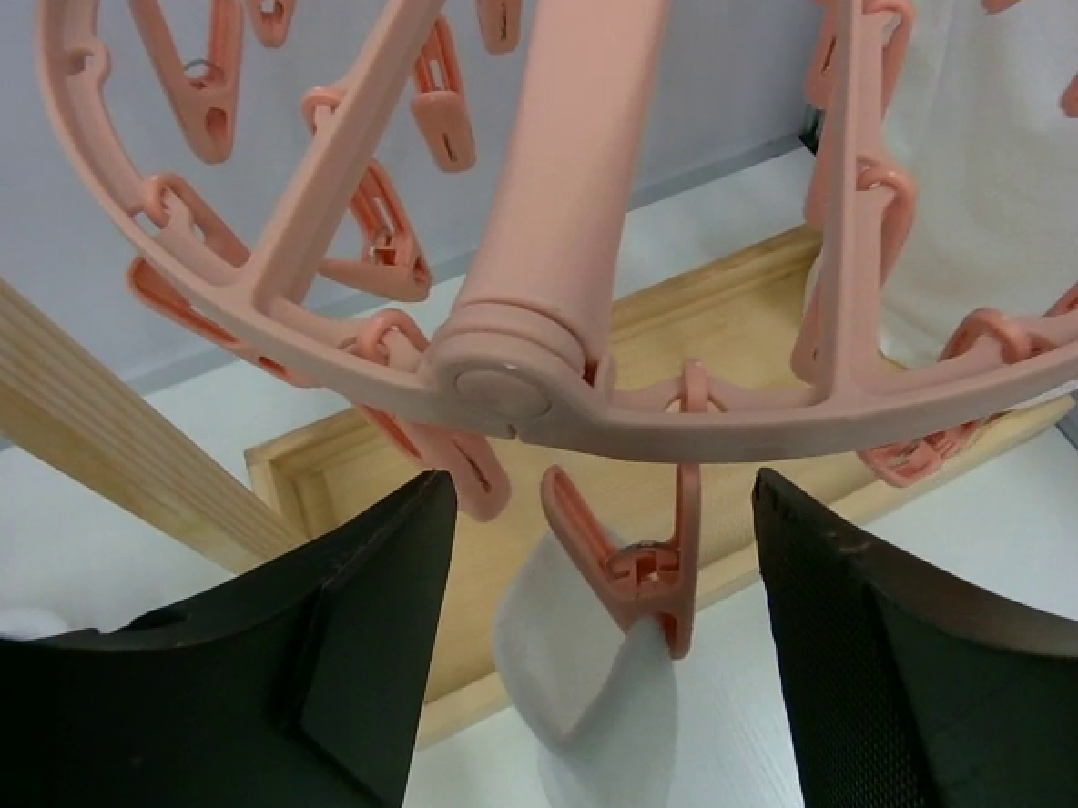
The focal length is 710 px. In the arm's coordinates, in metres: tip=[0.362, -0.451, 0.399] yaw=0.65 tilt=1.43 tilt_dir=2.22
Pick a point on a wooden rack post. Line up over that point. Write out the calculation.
Wooden rack post: pixel (66, 412)
Spot straight below the gripper: (596, 487)
Error right in the picture ≈ -0.174 m
Error up in the picture ≈ 0.053 m
Picture right, in the arm's axes = (cos(yaw), sin(yaw)) = (cos(0.65), sin(0.65)) = (0.796, 0.605)
Picture up, in the arm's axes = (-sin(yaw), cos(yaw)) = (-0.605, 0.796)
Move = error right · picture right + error up · picture up = -0.174 · (0.796, 0.605) + 0.053 · (-0.605, 0.796) = (-0.171, -0.063) m
Target = tip + move = (0.362, -0.451) + (-0.171, -0.063) = (0.191, -0.514) m
Length of the move = √((-0.171)² + (-0.063)²) = 0.182 m
Lined up already (within 0.02 m)? 0.182 ≥ 0.02, so no
